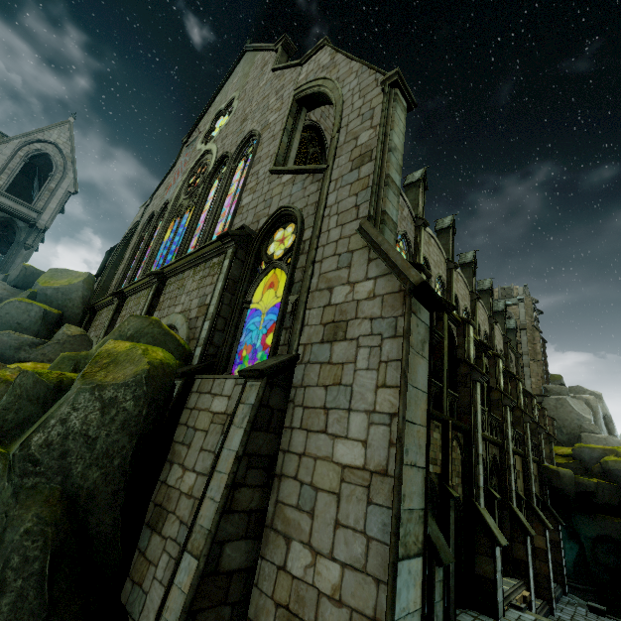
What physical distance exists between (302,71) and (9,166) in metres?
23.8

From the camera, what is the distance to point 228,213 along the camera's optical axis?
44.2ft

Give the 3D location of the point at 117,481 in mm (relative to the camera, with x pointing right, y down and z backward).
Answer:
(-3473, 3082, -5734)

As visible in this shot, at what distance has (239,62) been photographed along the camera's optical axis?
23.8 metres

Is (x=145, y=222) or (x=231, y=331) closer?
(x=231, y=331)

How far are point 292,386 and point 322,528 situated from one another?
8.21 ft

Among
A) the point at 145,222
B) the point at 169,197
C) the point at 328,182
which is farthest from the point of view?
the point at 145,222

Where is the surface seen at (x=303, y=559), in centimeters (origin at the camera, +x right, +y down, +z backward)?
(-11, 384, -488)

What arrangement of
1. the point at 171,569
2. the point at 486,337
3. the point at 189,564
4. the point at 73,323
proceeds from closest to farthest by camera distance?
the point at 189,564 < the point at 171,569 < the point at 73,323 < the point at 486,337

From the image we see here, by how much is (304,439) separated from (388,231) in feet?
15.1

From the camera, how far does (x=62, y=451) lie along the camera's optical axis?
5577 mm

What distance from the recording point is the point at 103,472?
5.67 metres

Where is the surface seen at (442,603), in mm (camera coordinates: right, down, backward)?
(3662, 8093, -8717)

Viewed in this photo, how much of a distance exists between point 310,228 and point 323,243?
1.12 metres

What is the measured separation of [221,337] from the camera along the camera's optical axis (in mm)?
9109

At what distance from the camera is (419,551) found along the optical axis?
4452mm

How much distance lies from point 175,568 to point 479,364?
18.1m

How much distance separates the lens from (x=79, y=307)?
1997cm

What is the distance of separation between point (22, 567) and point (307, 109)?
51.2 feet

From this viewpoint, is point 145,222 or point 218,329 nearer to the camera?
point 218,329

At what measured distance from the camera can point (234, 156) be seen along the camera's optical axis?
15344 mm

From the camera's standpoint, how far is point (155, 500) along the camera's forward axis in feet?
22.6

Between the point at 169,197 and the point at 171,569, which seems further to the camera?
the point at 169,197
